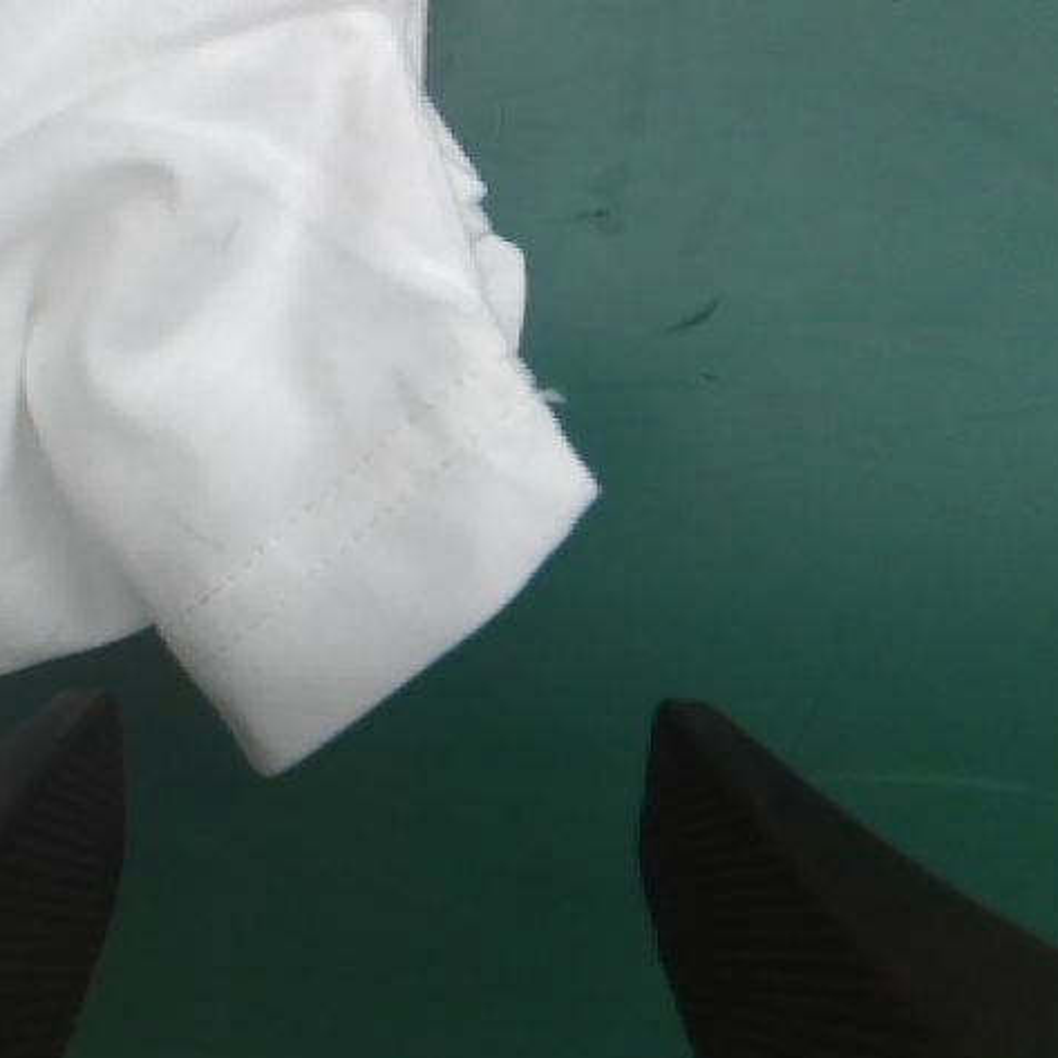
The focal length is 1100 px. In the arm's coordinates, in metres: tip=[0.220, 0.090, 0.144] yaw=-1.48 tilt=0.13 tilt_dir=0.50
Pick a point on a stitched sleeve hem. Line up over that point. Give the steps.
Stitched sleeve hem: at (397, 560)
Where the gripper would land: (388, 713)
Error right in the picture ≈ 0.001 m
Error up in the picture ≈ 0.020 m
Picture right, in the arm's axes = (cos(yaw), sin(yaw)) = (cos(-1.48), sin(-1.48)) = (0.091, -0.996)
Picture up, in the arm's axes = (-sin(yaw), cos(yaw)) = (0.996, 0.091)
Move = error right * picture right + error up * picture up = 0.001 * (0.091, -0.996) + 0.020 * (0.996, 0.091) = (0.020, 0.001) m
Goal = tip + move = (0.220, 0.090) + (0.020, 0.001) = (0.240, 0.091) m
Length of the move = sqrt(0.020^2 + 0.001^2) = 0.02002 m
Already lined up (within 0.02 m)? 0.02002 >= 0.02, so no
